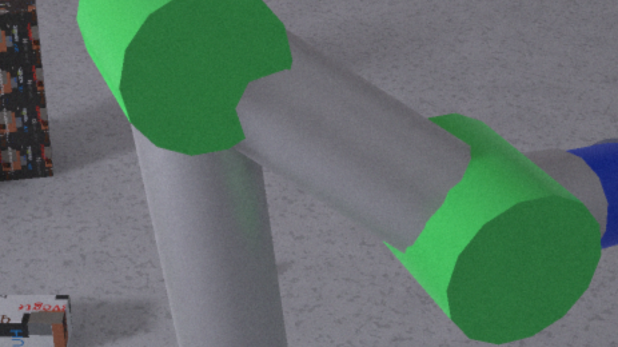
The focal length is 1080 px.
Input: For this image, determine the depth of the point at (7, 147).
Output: approximately 1240 millimetres
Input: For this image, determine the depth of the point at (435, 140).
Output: approximately 559 millimetres
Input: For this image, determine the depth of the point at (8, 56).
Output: approximately 1187 millimetres
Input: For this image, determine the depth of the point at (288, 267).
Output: approximately 1123 millimetres
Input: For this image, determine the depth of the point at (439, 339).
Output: approximately 1027 millimetres
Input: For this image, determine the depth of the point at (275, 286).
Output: approximately 636 millimetres
